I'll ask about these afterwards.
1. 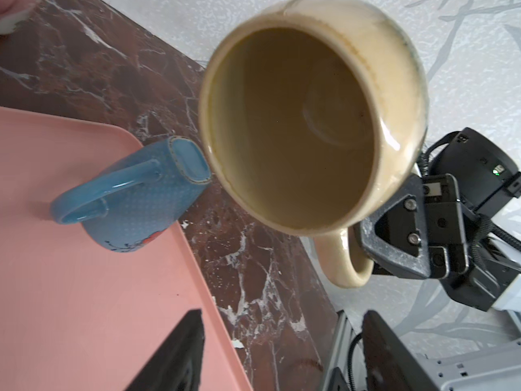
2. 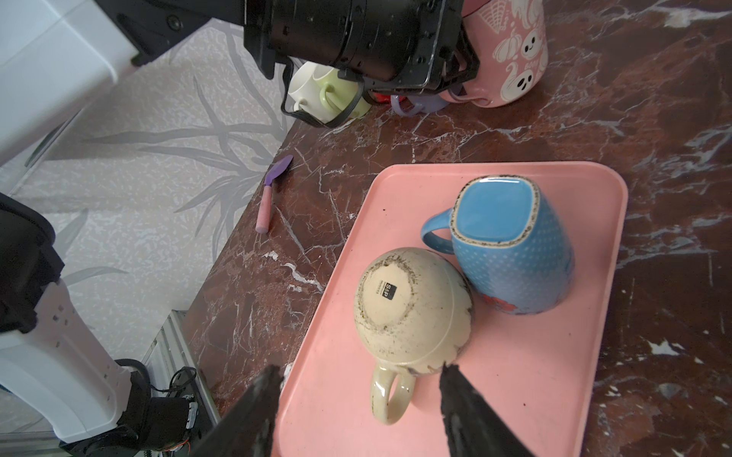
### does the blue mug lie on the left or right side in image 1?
Left.

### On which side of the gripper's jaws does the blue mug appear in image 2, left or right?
Right.

